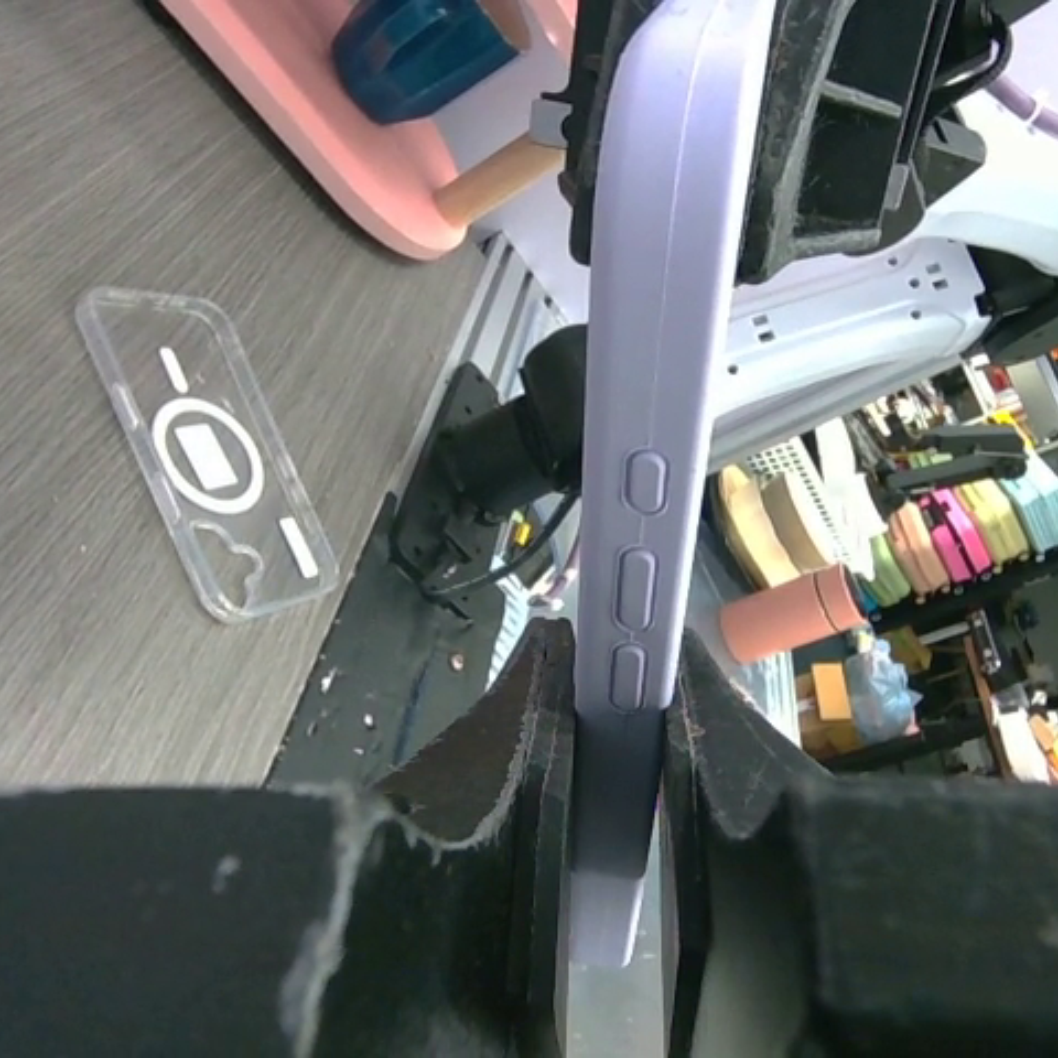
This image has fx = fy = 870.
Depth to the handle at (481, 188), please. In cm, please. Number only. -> 60.8
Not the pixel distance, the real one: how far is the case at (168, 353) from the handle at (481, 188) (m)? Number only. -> 0.295
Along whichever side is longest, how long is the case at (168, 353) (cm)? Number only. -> 15.3
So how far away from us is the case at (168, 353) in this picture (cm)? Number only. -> 38.4
